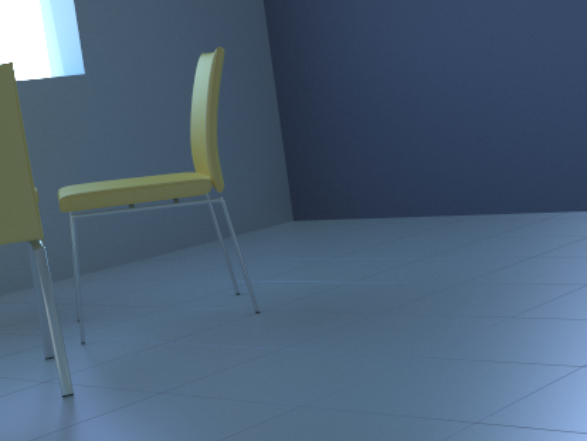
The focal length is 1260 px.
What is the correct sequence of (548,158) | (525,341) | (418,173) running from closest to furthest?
(525,341) < (548,158) < (418,173)

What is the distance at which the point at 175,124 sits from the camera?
4.93m

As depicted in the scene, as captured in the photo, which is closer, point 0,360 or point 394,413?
point 394,413

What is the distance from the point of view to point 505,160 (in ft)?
15.1

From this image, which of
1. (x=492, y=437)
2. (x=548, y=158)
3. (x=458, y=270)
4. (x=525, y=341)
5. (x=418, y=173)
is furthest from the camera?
(x=418, y=173)

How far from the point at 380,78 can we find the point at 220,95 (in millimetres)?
660

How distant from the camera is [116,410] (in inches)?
97.7

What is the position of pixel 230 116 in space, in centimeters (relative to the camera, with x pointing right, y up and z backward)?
(-25, 42, -515)

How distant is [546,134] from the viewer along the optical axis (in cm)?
447

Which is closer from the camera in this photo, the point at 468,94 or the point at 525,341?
the point at 525,341

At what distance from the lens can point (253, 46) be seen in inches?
207

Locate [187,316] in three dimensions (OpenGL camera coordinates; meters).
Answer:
(-0.28, -0.26, -3.42)

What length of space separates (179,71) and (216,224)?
1.47 m

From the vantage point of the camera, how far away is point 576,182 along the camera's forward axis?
4.42m

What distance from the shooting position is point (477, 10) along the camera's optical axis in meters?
4.59

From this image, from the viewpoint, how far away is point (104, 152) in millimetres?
4680

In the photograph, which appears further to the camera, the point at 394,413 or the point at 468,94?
the point at 468,94

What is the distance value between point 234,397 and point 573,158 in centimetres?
233

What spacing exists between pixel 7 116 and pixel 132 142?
2.17 m

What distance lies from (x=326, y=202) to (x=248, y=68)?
2.10 feet

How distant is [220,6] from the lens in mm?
5122

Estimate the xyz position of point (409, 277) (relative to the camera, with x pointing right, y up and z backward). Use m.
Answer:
(0.33, -0.16, -3.55)

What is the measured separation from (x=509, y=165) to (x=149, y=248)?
1395mm
